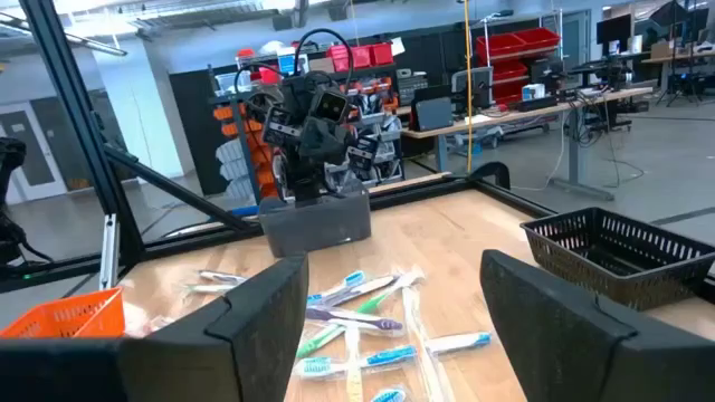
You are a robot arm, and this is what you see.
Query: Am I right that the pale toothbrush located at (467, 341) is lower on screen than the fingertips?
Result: Yes.
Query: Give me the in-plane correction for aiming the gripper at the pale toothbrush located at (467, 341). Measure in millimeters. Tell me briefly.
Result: Shift it 92 mm right and 188 mm down.
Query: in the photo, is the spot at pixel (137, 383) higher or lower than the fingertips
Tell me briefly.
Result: In the photo, the spot at pixel (137, 383) appears lower than the fingertips.
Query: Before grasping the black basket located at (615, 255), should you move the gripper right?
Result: yes
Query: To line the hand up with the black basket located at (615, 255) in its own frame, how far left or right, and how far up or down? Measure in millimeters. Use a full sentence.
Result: It's 299 mm right and 156 mm down in the gripper's frame.
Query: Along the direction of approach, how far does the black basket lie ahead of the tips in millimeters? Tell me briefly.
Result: It's 287 mm.
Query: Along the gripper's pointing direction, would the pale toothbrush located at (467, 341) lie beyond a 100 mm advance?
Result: yes
